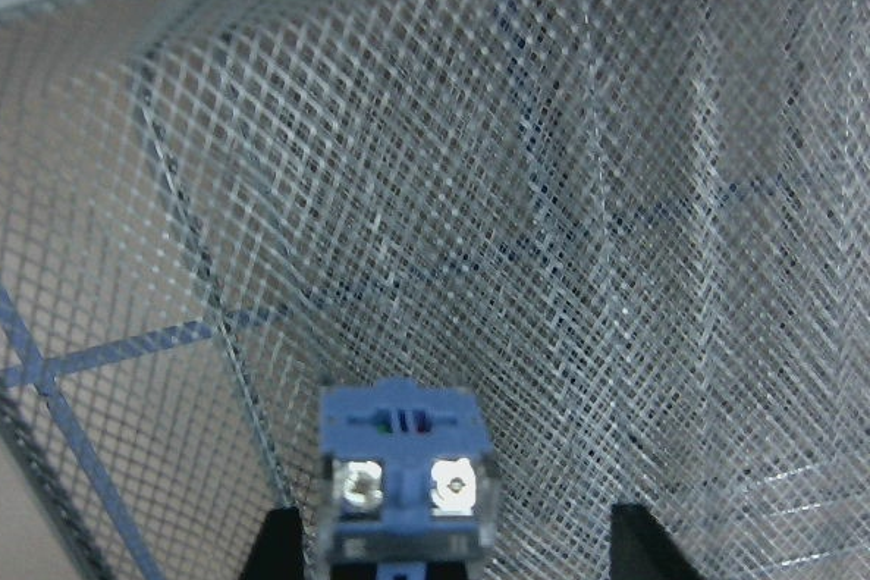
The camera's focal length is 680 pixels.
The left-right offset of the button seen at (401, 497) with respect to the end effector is 1.2cm to the left.
